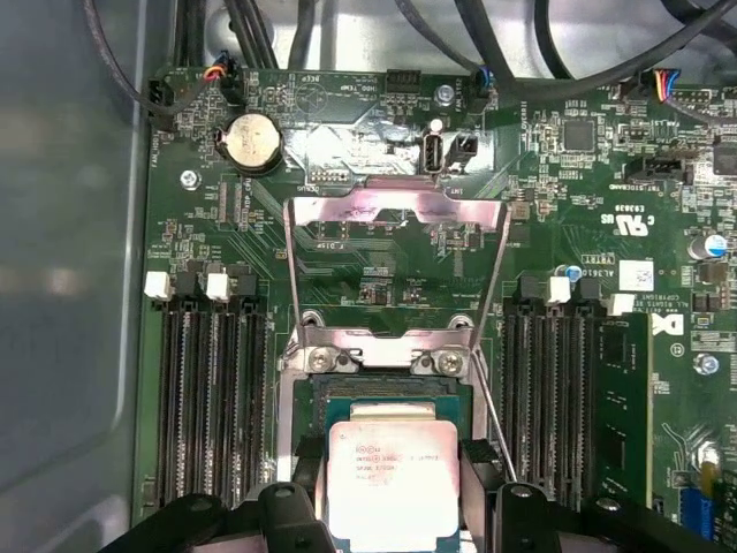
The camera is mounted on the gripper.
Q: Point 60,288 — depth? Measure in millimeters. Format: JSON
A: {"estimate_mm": 128}
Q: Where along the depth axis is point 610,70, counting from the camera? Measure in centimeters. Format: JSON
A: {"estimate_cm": 16.7}
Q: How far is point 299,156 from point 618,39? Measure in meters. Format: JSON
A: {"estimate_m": 0.144}
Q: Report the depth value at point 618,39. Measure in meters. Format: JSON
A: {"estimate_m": 0.190}
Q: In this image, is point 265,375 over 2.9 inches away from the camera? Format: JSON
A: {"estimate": true}
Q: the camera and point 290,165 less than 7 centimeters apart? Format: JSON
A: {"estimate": false}
